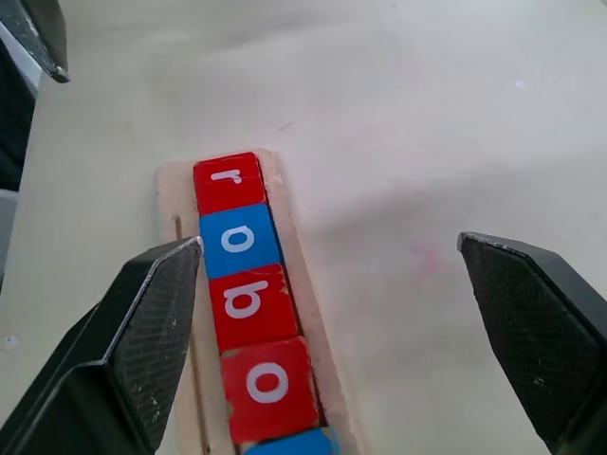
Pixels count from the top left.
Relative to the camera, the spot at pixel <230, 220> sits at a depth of 16.4 centimetres.
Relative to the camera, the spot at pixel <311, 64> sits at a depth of 21.7 centimetres.
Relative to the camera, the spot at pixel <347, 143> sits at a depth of 18.8 centimetres.
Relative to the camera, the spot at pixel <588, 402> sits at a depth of 6.0 centimetres.
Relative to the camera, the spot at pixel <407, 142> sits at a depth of 18.6 centimetres.
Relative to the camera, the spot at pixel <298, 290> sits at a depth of 15.1 centimetres.
